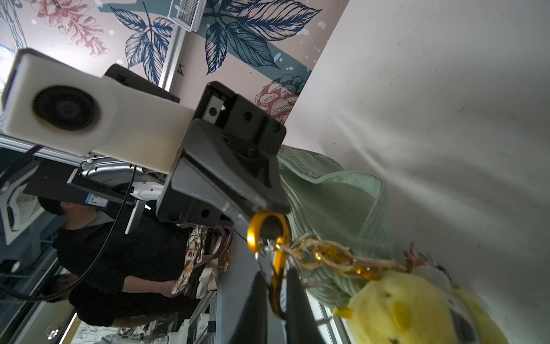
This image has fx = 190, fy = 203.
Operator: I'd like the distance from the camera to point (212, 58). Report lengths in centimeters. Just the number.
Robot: 56.8
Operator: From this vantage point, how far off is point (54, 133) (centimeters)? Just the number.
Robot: 8.1
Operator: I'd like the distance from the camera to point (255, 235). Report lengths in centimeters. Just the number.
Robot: 7.5
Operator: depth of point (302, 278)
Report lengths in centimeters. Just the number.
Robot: 9.8
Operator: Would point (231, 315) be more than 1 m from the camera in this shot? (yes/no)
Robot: No
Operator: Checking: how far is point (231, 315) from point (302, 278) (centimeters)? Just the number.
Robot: 59.2
